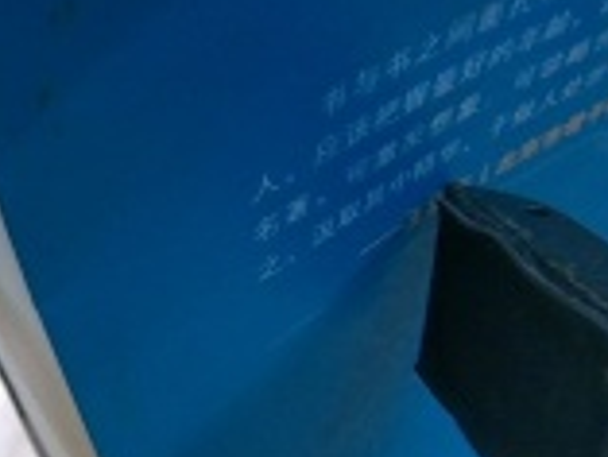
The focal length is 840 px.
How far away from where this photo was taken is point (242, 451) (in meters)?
0.10

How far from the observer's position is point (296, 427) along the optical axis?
0.11 m

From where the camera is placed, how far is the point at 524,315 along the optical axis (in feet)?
0.29

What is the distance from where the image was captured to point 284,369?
0.340ft

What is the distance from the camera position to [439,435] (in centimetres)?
13.6

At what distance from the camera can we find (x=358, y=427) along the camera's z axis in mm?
115
